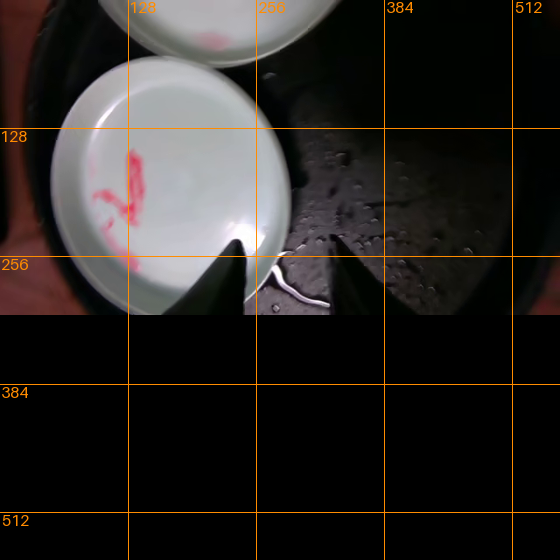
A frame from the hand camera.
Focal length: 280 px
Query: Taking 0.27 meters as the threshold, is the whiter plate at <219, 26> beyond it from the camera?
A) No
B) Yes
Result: A
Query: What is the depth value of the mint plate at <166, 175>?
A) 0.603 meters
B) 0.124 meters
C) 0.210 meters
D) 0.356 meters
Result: C
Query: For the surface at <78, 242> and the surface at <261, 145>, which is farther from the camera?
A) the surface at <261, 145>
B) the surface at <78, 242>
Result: B
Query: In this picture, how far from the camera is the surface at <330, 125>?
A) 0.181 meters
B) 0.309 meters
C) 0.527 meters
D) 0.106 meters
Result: A
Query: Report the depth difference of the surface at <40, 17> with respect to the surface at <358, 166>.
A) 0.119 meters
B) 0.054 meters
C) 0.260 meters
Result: B
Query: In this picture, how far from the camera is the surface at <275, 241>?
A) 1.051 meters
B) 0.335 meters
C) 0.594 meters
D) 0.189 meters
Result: D
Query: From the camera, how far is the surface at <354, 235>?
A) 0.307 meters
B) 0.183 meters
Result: B
